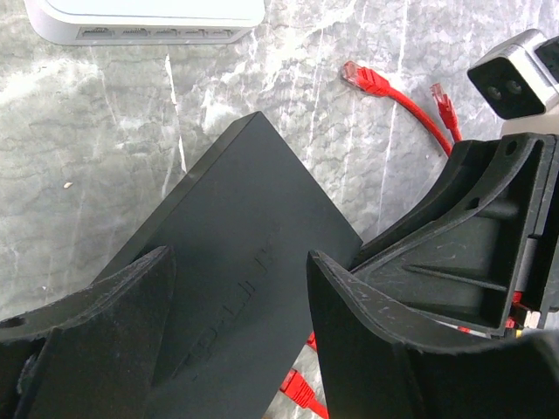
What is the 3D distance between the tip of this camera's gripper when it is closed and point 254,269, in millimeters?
29

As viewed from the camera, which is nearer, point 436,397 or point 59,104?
point 436,397

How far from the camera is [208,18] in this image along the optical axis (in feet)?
0.55

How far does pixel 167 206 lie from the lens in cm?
15.8

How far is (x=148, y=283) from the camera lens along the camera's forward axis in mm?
117

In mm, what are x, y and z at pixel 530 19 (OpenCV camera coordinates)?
(283, -215, 445)

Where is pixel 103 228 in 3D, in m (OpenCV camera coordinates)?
(-0.077, 0.008, 0.159)

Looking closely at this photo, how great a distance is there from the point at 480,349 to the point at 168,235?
127mm

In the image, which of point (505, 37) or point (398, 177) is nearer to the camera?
point (398, 177)

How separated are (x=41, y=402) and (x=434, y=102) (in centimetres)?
33.0

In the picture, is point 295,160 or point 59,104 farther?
point 295,160

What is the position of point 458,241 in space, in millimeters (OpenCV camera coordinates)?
(92, 17, 201)

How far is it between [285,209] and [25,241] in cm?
11.3

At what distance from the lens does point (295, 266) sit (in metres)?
0.19

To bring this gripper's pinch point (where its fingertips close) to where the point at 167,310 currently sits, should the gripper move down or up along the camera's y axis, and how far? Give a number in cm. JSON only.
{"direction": "down", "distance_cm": 2.0}

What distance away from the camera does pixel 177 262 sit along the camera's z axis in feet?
0.50

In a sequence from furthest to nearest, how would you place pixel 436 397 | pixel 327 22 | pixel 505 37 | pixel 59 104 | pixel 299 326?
pixel 505 37 > pixel 327 22 > pixel 299 326 > pixel 59 104 > pixel 436 397

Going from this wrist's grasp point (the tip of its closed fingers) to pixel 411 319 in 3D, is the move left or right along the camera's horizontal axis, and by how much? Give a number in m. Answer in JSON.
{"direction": "right", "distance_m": 0.045}

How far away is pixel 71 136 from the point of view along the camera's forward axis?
0.15m

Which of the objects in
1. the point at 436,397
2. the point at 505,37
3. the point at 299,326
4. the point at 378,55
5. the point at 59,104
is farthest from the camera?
the point at 505,37

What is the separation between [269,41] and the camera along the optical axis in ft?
0.71

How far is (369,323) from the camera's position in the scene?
0.259 feet

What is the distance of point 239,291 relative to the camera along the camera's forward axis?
17.0 cm

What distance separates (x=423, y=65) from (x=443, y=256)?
17.9 cm

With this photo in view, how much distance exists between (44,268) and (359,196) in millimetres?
191

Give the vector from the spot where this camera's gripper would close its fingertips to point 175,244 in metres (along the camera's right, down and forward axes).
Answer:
(-0.026, -0.004, 0.004)

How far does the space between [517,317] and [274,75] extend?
18.2 cm
